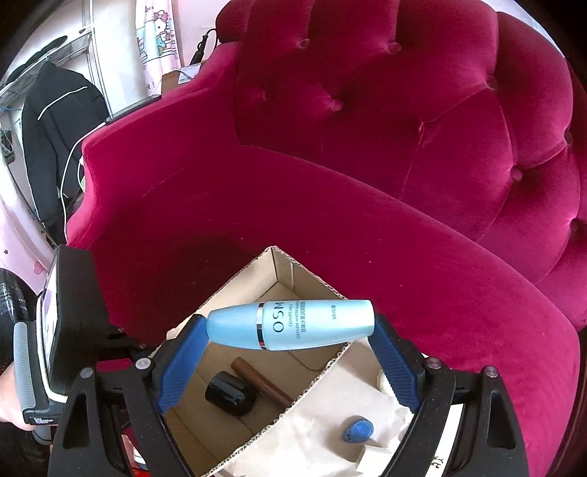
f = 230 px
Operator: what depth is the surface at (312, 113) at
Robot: around 0.393 m
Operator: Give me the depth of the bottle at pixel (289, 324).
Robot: around 0.100 m
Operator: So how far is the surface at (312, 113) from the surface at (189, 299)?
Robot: around 0.405 m
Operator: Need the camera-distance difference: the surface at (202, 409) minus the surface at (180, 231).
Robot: around -0.161 m
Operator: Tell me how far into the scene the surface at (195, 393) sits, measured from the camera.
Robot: around 0.191 m
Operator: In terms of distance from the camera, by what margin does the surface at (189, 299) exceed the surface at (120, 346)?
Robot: around 0.120 m
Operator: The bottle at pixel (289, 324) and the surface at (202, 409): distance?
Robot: around 0.179 m
